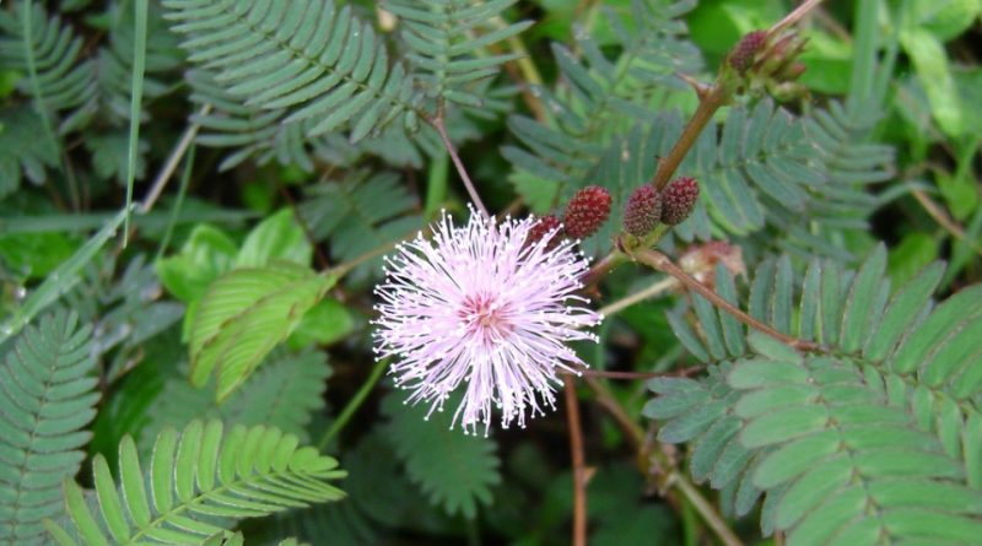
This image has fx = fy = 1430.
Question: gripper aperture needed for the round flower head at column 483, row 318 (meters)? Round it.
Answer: 0.02 m

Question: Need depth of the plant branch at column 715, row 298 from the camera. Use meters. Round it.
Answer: 0.11 m

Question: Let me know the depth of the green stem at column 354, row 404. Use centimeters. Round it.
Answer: 14 cm

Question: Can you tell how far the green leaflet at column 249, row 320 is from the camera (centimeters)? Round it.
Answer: 13 cm

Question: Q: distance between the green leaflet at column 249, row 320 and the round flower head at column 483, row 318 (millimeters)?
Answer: 24 mm

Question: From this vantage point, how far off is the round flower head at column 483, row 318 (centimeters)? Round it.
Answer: 12 cm

